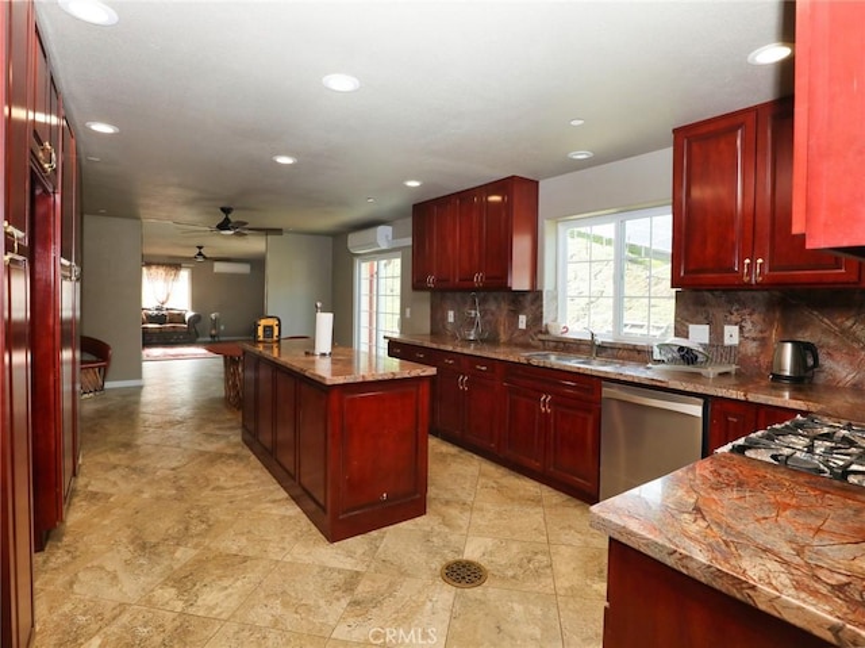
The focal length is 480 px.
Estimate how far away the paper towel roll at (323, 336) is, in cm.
329.7
